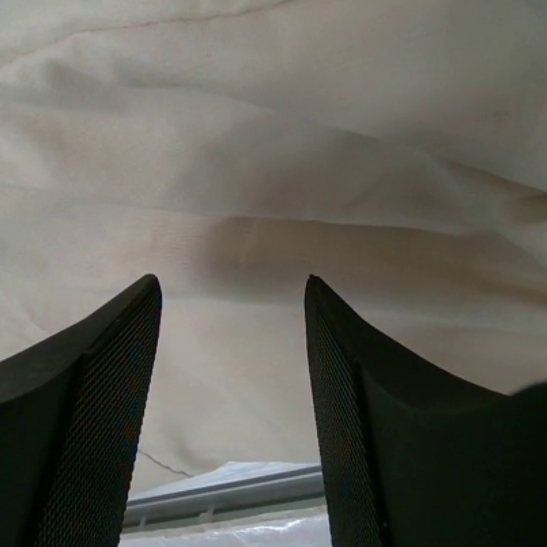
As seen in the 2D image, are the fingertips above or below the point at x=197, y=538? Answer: above
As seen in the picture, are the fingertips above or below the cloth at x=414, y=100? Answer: below
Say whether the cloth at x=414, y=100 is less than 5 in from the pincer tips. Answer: yes
